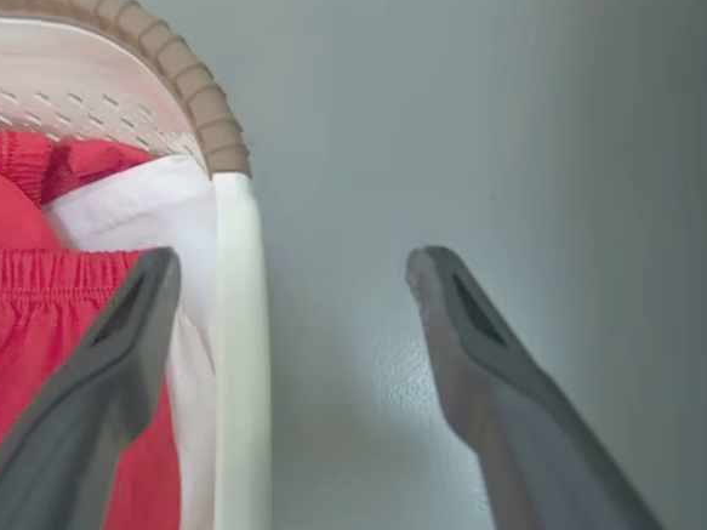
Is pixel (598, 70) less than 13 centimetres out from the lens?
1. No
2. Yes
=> 1. No
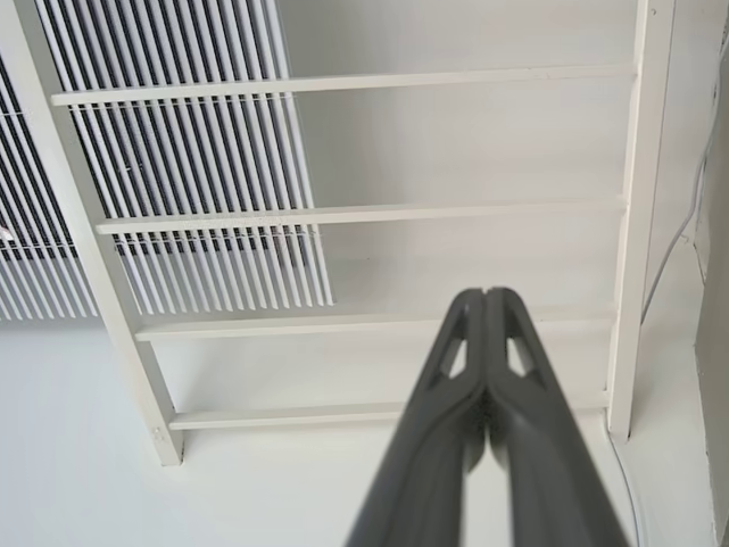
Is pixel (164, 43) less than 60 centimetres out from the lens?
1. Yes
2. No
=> 2. No
